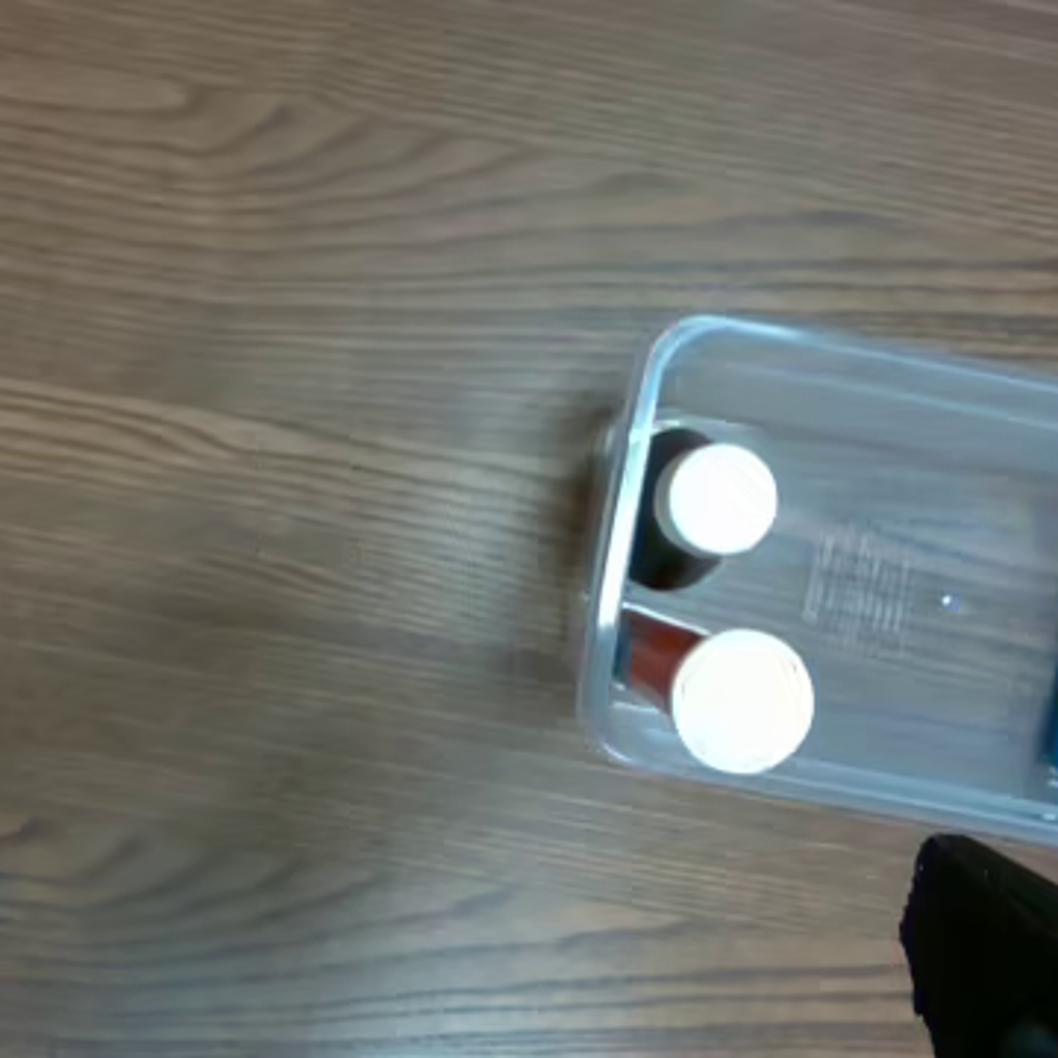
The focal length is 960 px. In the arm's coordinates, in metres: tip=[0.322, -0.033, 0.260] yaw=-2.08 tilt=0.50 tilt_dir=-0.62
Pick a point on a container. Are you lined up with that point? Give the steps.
Container: at (944, 459)
Where the gripper would land: (401, 647)
Error right in the picture ~ 0.213 m
Error up in the picture ~ 0.076 m
Picture right, in the arm's axes = (cos(yaw), sin(yaw)) = (cos(-2.08), sin(-2.08)) = (-0.487, -0.873)
Picture up, in the arm's axes = (-sin(yaw), cos(yaw)) = (0.873, -0.487)
Move = error right * picture right + error up * picture up = 0.213 * (-0.487, -0.873) + 0.076 * (0.873, -0.487) = (-0.037, -0.223) m
New position = tip + move = (0.322, -0.033) + (-0.037, -0.223) = (0.285, -0.256) m
Distance to move = sqrt((-0.037)**2 + (-0.223)**2) = 0.226 m
Lined up (within 0.02 m)? 0.226 >= 0.02, so no
